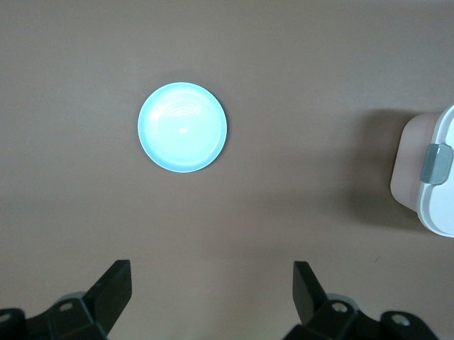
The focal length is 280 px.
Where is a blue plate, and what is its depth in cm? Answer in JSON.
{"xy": [181, 127], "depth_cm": 57.8}
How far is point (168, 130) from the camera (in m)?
0.58
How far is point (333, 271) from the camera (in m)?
0.64
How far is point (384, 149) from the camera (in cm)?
58.9
